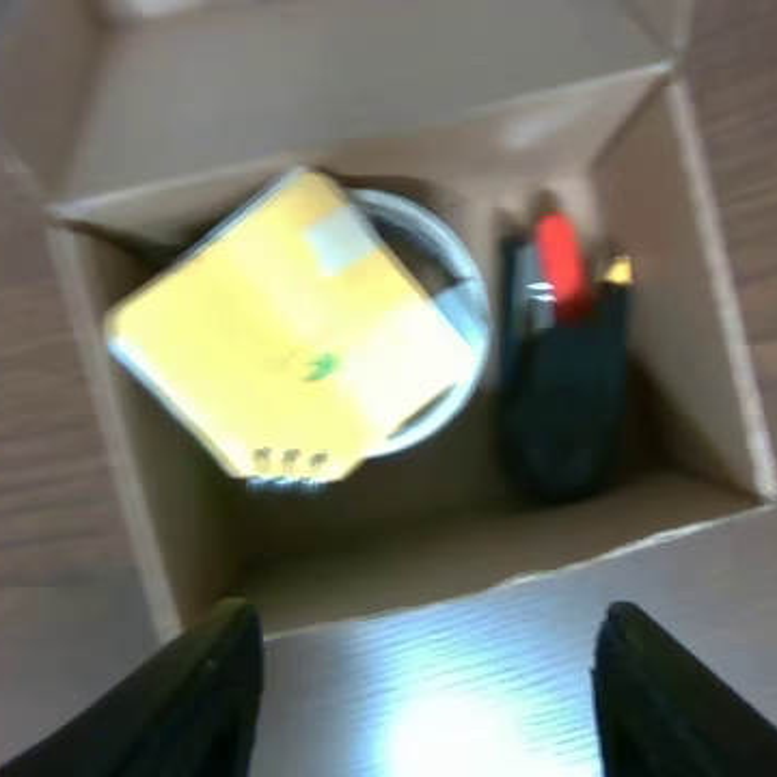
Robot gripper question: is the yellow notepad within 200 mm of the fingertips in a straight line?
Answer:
yes
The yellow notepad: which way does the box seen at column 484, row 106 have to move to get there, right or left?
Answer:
left
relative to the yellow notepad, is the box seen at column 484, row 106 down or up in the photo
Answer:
up
